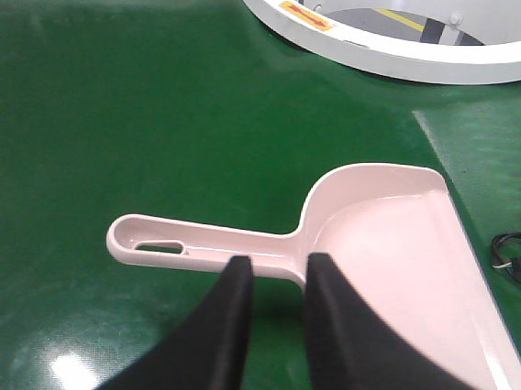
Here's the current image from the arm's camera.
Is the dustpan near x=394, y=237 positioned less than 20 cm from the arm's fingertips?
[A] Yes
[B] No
[B]
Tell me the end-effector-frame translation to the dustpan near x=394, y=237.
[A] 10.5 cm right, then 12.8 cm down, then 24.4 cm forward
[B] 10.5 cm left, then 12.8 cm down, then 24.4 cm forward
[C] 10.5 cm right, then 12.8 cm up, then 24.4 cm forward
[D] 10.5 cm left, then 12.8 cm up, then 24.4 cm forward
[A]
